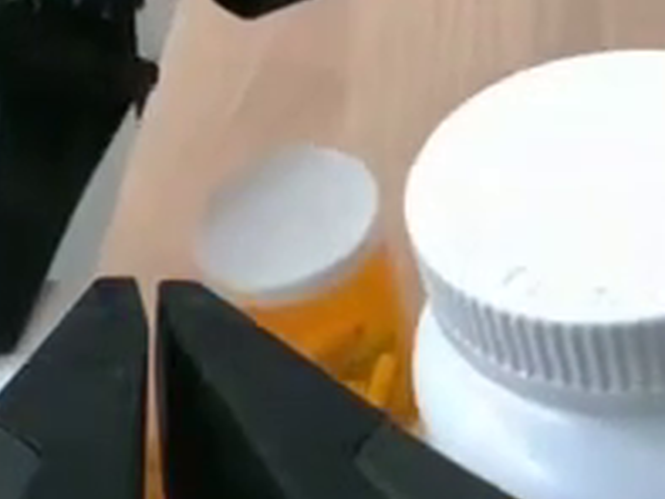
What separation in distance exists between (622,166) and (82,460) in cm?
10.5

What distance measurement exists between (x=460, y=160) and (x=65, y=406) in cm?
9.9

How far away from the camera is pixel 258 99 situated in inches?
16.06

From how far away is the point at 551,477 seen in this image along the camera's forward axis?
158 millimetres

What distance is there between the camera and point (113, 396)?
7.7 centimetres

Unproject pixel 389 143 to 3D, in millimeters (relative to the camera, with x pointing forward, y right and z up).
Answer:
(371, 17, 35)

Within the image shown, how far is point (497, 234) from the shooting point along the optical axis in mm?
152

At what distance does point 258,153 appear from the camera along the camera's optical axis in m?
0.386

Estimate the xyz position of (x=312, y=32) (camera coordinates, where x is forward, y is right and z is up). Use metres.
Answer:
(0.428, -0.008, 0.084)

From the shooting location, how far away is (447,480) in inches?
2.76

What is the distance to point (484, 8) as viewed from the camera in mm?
408

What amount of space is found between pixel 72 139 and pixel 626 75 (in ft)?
0.455

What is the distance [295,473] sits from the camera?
2.73 inches

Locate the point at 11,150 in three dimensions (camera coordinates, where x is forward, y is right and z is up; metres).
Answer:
(0.246, -0.074, 0.023)

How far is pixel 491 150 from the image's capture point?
0.164 meters
